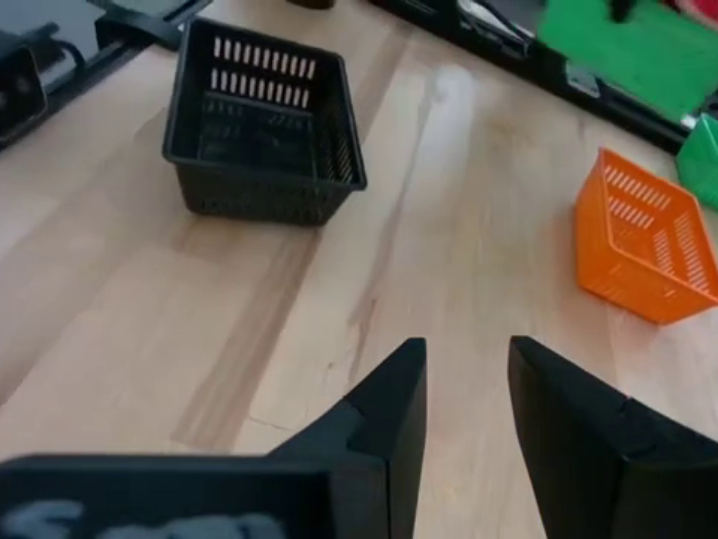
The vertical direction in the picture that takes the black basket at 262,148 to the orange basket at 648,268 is down.
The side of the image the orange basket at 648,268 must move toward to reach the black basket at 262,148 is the left.
